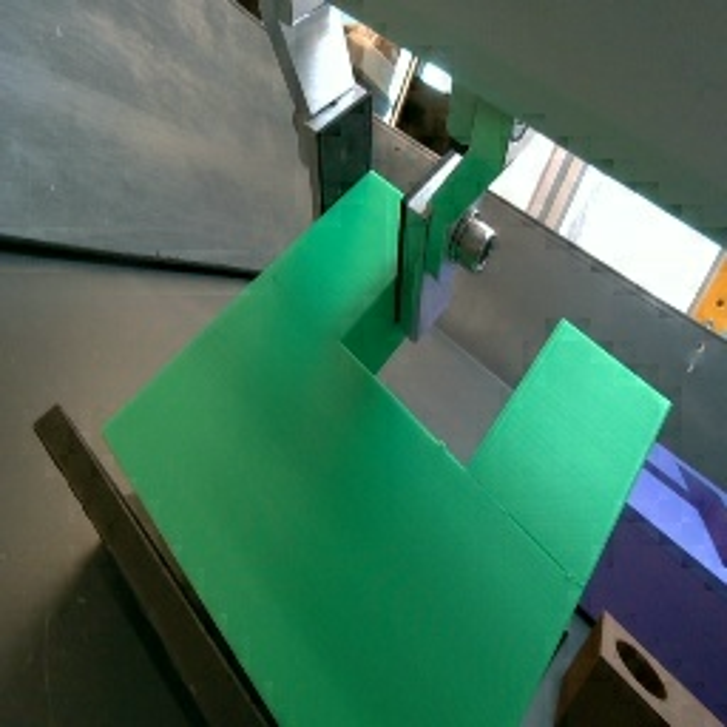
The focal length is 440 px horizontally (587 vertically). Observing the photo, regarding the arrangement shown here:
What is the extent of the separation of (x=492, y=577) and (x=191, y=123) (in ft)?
1.107

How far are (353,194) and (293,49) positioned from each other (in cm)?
3.6

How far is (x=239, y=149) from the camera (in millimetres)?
381

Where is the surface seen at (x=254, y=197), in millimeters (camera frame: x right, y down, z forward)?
(-88, -108, 383)

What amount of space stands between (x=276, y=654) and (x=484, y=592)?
0.042 metres

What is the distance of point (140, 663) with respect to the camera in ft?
0.374

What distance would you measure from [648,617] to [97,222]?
1.109 feet

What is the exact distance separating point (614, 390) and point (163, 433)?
11.3cm

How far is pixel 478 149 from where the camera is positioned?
4.01 inches

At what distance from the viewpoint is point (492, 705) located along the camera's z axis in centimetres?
8.2

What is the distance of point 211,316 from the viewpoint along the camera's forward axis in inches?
11.31

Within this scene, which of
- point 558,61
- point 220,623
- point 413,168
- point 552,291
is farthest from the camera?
point 413,168

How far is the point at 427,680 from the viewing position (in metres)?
0.083

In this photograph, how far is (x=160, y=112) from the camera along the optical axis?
314 mm

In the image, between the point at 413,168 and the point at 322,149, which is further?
the point at 413,168

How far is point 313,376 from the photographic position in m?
0.113

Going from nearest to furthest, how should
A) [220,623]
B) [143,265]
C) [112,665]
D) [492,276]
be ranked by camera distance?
1. [220,623]
2. [112,665]
3. [143,265]
4. [492,276]

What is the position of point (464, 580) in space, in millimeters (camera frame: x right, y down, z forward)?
(22, 34, 91)

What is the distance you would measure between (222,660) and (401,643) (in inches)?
1.34

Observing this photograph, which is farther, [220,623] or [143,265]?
[143,265]

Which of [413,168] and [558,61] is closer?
[558,61]

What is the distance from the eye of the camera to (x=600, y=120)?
0.064m

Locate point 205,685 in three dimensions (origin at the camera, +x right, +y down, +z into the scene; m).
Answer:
(-0.027, 0.044, 0.080)
